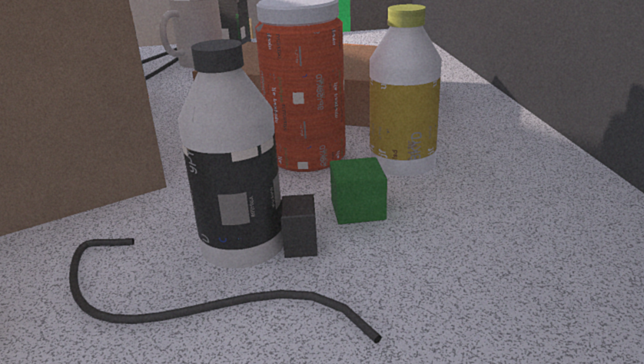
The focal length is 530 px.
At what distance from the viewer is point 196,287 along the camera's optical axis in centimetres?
34.1

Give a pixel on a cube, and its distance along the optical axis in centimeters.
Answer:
(358,190), 38.8 centimeters

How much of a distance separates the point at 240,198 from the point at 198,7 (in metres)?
0.54

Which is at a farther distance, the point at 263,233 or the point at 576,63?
the point at 576,63

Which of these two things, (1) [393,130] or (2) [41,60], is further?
(1) [393,130]

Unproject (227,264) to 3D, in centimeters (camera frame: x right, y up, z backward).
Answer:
(-6.3, -5.5, -35.7)

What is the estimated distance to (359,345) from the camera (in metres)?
0.29

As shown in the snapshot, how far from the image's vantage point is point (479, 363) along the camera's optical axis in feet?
0.90

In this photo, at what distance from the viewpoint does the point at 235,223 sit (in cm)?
34.1

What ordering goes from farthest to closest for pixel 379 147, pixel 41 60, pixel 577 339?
pixel 379 147 > pixel 41 60 > pixel 577 339

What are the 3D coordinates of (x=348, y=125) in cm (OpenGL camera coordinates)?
(2.9, 6.1, -57.9)

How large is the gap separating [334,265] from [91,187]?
0.709 ft

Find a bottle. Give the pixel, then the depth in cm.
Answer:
(230, 160), 32.1 cm

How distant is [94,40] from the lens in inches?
15.46

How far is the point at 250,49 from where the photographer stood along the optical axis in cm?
69.2

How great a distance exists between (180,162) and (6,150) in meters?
0.16

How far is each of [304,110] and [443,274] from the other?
0.19m

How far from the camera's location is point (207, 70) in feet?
1.02

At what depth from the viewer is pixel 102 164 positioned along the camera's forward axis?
0.43 metres
